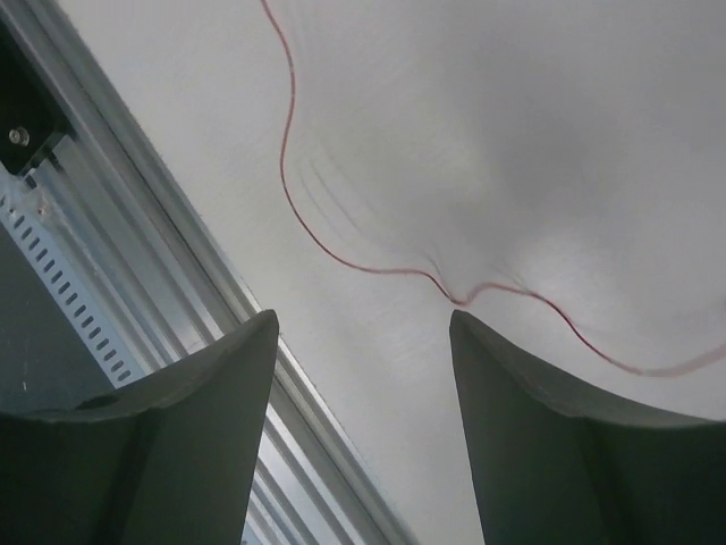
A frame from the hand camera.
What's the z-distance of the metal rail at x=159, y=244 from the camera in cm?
roughly 32.8 centimeters
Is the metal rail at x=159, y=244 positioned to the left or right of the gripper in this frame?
left
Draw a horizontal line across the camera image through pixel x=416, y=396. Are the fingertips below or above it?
above
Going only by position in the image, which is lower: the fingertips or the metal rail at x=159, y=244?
the fingertips
